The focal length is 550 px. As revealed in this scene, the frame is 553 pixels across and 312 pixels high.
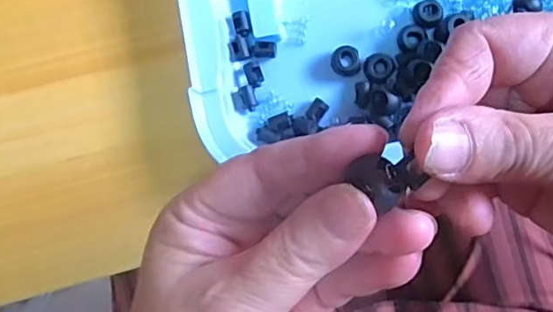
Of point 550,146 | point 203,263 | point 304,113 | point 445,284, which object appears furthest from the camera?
point 445,284

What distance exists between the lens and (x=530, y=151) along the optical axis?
14.7 centimetres

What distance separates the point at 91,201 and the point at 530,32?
0.267 meters

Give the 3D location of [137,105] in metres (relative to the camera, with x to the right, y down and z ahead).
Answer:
(-0.082, -0.032, 0.344)

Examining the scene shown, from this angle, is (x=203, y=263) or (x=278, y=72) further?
(x=278, y=72)

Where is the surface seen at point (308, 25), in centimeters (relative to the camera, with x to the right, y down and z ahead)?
(2.0, -8.0, 33.1)

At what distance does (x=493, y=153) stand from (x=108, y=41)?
0.878ft

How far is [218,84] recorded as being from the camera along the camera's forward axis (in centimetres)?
31.7

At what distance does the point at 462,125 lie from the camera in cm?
15.1

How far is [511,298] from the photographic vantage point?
374 mm

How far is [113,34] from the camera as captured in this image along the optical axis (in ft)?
1.147

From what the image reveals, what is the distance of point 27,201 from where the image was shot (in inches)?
13.60

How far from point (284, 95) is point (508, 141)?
192mm

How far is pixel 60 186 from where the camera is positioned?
346 mm

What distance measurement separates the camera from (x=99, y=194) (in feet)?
1.128

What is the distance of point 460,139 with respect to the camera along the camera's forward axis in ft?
0.492

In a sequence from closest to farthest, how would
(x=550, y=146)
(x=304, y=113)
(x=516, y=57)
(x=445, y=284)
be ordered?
(x=550, y=146)
(x=516, y=57)
(x=304, y=113)
(x=445, y=284)

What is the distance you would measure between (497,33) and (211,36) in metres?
0.193

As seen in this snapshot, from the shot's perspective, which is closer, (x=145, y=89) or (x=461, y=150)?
(x=461, y=150)

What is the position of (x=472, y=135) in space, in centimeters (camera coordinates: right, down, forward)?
(5.5, -0.6, 15.0)

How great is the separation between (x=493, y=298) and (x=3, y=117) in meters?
0.333

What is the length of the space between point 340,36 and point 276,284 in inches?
7.69

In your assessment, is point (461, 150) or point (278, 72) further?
point (278, 72)
